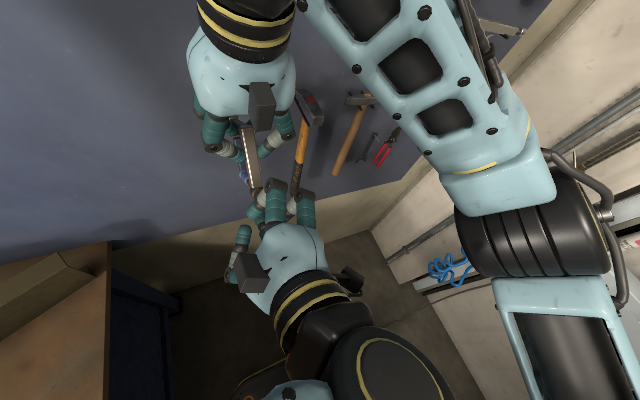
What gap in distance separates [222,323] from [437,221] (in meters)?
1.365

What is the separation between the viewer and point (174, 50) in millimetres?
350

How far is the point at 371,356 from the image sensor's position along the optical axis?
113 millimetres

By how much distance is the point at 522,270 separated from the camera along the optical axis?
193 millimetres

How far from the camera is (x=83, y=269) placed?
61.8 centimetres

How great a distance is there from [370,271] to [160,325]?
1296mm

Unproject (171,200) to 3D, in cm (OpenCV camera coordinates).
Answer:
(-41.9, 0.1, 63.5)

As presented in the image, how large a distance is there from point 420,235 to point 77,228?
57.86 inches

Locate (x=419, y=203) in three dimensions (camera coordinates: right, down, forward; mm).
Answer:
(580, 20, 1310)

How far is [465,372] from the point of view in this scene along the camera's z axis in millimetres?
1457

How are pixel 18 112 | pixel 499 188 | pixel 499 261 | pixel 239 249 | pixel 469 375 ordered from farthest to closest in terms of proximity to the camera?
pixel 469 375
pixel 18 112
pixel 239 249
pixel 499 261
pixel 499 188

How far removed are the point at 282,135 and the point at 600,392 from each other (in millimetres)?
349

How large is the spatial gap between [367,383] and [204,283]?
1.581 meters

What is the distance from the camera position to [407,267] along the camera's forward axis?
5.043 ft

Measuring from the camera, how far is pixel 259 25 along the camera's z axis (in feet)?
0.425

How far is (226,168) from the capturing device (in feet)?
2.005

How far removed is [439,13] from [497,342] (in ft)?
5.626

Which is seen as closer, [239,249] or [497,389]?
[239,249]

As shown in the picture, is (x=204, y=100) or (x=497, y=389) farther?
(x=497, y=389)

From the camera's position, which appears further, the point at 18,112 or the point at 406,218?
the point at 406,218

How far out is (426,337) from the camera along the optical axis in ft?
4.988

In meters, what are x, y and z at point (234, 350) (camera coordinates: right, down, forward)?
(-0.485, 0.853, 1.274)

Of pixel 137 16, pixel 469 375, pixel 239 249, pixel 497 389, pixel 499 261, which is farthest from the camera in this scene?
pixel 469 375
